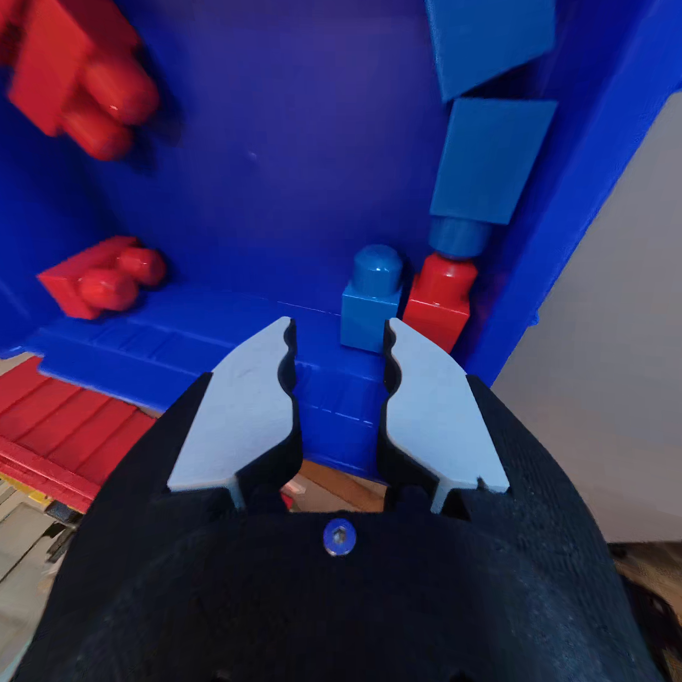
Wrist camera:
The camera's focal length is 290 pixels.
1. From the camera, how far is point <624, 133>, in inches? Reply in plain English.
Approximately 3.0 inches.
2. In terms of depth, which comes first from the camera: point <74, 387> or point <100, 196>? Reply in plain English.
Point <100, 196> sits closer.
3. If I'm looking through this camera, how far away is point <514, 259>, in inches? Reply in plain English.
Its depth is about 4.3 inches.
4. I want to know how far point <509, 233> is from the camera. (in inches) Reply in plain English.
Estimated at 4.6 inches.
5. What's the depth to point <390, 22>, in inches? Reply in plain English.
Approximately 4.3 inches.
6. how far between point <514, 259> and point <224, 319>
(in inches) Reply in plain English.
Roughly 7.0 inches.
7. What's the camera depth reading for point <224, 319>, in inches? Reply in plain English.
Estimated at 8.1 inches.
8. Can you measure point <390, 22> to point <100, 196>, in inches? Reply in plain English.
They're about 8.4 inches apart.
